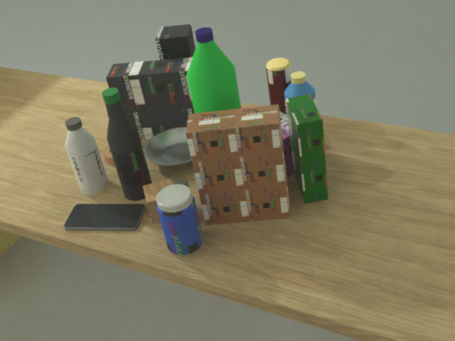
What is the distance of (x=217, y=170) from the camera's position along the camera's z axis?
110.7cm

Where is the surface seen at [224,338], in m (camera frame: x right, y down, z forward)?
(-0.009, 0.452, 1.737)

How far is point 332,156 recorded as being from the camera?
1.30m

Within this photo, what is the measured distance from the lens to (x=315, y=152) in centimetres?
112.7

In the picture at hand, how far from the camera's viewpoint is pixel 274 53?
3033 millimetres

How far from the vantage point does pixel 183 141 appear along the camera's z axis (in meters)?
1.41

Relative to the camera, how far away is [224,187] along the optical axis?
112.9 cm

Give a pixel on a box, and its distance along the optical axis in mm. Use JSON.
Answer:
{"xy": [307, 148], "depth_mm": 1120}

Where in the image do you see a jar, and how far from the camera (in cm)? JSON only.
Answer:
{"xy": [179, 219], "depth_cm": 107.5}

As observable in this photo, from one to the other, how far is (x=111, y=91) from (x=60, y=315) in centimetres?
96.5

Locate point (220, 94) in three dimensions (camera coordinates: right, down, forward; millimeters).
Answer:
(-13, -136, 1148)

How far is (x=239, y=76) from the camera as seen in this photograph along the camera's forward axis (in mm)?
2905

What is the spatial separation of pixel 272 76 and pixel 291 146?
21.6cm

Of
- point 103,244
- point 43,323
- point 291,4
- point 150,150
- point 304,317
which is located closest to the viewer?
point 304,317

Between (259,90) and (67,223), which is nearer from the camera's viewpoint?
(67,223)

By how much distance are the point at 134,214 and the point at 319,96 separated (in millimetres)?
1590

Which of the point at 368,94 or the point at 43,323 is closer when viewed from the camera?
the point at 43,323

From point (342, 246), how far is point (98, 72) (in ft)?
7.53

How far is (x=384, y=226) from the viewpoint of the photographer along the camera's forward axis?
1.11 m
